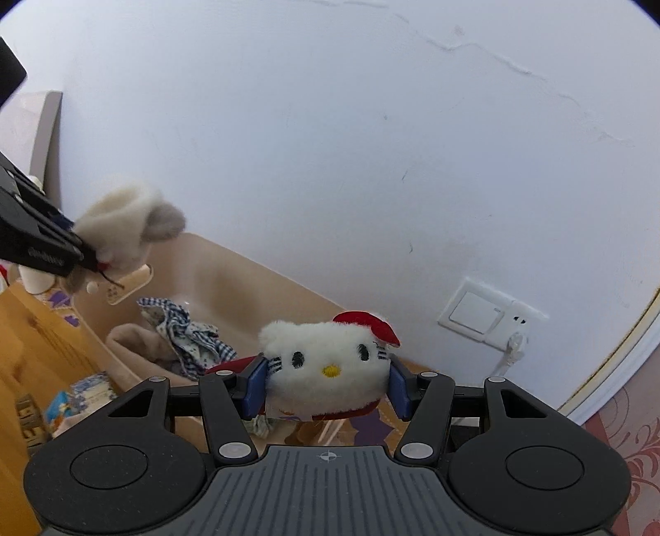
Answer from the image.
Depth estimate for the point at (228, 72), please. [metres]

Around 0.283 metres.

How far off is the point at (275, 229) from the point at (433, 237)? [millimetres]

Around 218 millimetres.

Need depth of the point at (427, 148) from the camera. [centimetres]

Estimated at 34.4 centimetres.

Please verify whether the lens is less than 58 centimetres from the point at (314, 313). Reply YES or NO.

YES.

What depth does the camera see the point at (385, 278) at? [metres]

Depth: 0.441 metres.

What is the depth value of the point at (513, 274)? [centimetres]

Somewhere near 40.3 centimetres.

